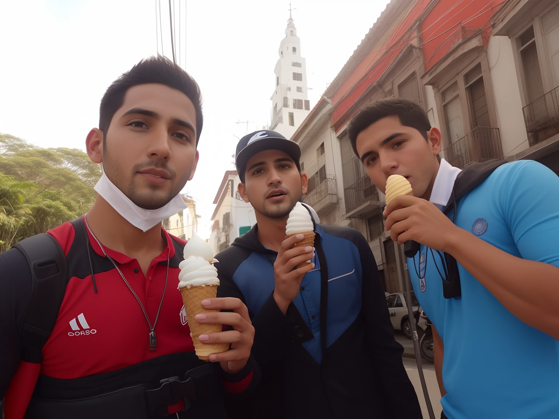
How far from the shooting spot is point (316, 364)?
204 cm

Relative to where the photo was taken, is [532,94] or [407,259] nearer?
[407,259]

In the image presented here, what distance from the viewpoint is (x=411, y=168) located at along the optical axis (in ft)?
6.76

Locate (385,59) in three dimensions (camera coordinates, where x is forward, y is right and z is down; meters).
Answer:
(14.75, 4.78, -6.81)

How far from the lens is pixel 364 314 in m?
2.31

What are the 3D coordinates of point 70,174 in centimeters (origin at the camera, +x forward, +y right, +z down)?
(2597, -1663, -277)

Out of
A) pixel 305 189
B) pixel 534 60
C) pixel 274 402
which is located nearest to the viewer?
pixel 274 402

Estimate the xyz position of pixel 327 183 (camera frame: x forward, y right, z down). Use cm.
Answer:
(2009, 297, -160)

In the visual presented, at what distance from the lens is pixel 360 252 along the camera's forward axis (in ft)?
7.99

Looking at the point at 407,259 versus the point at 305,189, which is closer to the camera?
the point at 407,259

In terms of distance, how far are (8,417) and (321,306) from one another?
1.64 m

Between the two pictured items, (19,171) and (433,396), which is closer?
(433,396)

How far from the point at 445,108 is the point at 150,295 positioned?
12522 mm

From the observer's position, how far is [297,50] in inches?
2130

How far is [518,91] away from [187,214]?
181 ft

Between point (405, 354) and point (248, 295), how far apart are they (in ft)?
32.1

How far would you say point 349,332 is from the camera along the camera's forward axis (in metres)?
2.16

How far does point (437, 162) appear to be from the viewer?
211 centimetres

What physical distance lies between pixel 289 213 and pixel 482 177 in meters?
1.18

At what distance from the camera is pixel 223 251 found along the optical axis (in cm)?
258

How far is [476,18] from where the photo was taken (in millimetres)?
9523

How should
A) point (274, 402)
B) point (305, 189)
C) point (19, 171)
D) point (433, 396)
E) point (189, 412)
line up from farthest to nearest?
point (19, 171) → point (433, 396) → point (305, 189) → point (274, 402) → point (189, 412)

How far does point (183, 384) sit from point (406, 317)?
39.0ft
